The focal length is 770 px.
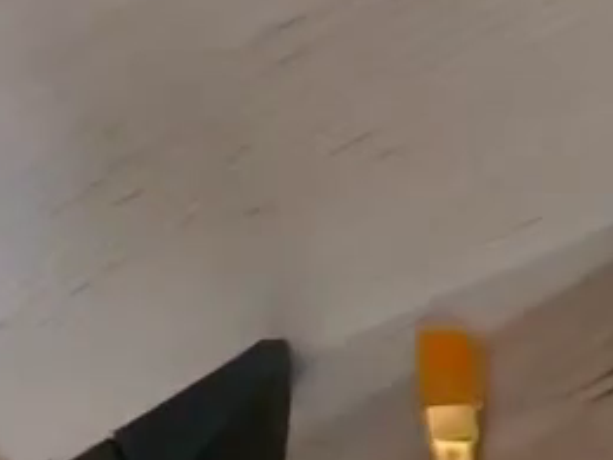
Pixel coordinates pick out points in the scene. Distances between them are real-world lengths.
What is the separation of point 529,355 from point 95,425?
0.216 feet

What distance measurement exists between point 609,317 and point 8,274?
8.3cm

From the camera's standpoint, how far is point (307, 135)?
0.315ft

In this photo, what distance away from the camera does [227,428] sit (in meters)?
0.08

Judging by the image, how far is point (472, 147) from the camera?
0.307 ft

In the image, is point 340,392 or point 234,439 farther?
point 340,392

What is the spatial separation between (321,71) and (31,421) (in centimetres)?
7.0

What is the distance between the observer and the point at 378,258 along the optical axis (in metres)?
0.10

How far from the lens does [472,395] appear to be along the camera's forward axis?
0.11 meters

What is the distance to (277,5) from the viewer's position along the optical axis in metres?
0.09

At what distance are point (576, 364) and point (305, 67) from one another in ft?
0.18

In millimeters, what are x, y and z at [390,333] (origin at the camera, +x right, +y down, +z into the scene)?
(12, 15, 106)

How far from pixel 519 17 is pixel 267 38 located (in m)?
0.03

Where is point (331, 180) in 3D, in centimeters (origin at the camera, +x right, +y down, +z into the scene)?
(0.3, -0.6, 9.8)

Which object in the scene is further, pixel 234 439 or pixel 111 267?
pixel 111 267

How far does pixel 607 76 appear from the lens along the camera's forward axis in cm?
8.8

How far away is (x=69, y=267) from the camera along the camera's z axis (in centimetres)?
10.8

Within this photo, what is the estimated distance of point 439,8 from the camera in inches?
3.45

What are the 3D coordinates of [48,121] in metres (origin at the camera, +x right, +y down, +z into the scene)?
(-0.032, -0.013, 0.100)

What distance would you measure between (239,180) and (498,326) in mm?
40
